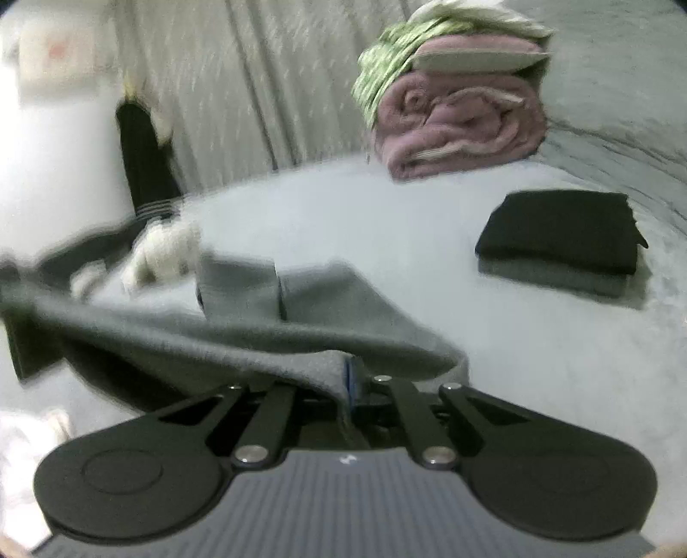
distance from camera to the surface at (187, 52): 1.70 m
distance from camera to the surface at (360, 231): 0.57 m
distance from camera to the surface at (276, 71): 1.85 m
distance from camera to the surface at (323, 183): 0.98 m
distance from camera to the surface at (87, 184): 1.54 m
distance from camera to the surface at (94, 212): 1.62 m
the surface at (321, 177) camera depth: 1.07 m
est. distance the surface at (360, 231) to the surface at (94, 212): 2.09 m
